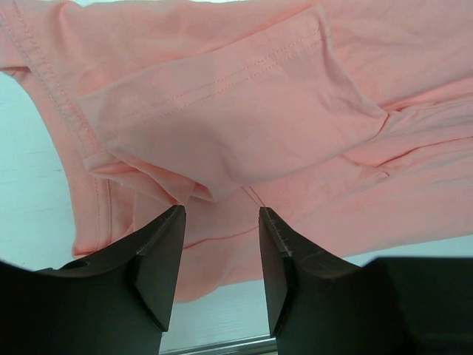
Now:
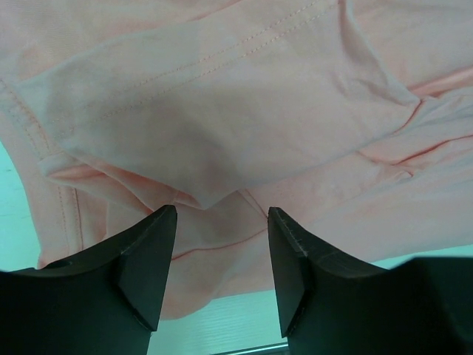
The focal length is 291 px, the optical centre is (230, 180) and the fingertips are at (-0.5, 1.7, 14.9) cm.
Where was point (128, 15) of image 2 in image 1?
[161, 47]
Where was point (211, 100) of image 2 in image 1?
[224, 112]
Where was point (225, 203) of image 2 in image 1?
[233, 196]
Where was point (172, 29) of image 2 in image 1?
[194, 58]
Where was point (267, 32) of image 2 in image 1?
[267, 60]
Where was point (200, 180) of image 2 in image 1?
[213, 176]
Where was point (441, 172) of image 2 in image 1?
[415, 174]
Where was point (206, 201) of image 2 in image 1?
[217, 194]
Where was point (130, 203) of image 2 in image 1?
[157, 194]
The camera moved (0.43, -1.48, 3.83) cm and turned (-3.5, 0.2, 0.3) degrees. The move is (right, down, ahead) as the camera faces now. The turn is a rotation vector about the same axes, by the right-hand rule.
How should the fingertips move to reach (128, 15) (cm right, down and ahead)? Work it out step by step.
Same point in image 1: (161, 47)
Lens distortion: small
Without the rotation = (161, 47) rotated by (3.5, -0.2, -0.3) degrees = (157, 25)
Disparity in x = 157 - 128 = 29 px
Pixels from centre = 157 - 230 = -73 px
Depth = (focal length * move right - pixels from centre * move ahead) / disparity = (291 * 0.43 - (-73) * 3.83) / 29 = (125.13 - (-279.59)) / 29 = 404.72 / 29 = 14.0 cm
Right of the camera = (x - centre x) * depth / focal length = (128 - 230) * 14.0 / 291 = -4.9 cm
Down from the camera = (y - centre y) * depth / focal length = (15 - 180) * 14.0 / 291 = -7.9 cm
Offset = (right, down, depth) - fingertips = (-4.9, -7.9, 14.0) - (-0.5, 1.7, 14.9) = (-4.4, -9.6, -0.9) cm
Between the fingers? no
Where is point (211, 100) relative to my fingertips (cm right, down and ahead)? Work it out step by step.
Same point in image 1: (224, 112)
Lens distortion: small
Without the rotation = (224, 112) rotated by (3.5, -0.2, -0.3) degrees = (222, 93)
Disparity in x = 222 - 211 = 11 px
Pixels from centre = 222 - 230 = -8 px
Depth = (focal length * move right - pixels from centre * move ahead) / disparity = (291 * 0.43 - (-8) * 3.83) / 11 = (125.13 - (-30.64)) / 11 = 155.77 / 11 = 14.2 cm
Right of the camera = (x - centre x) * depth / focal length = (211 - 230) * 14.2 / 291 = -0.9 cm
Down from the camera = (y - centre y) * depth / focal length = (100 - 180) * 14.2 / 291 = -3.9 cm
Offset = (right, down, depth) - fingertips = (-0.9, -3.9, 14.2) - (-0.5, 1.7, 14.9) = (-0.4, -5.6, -0.7) cm
Between the fingers? no
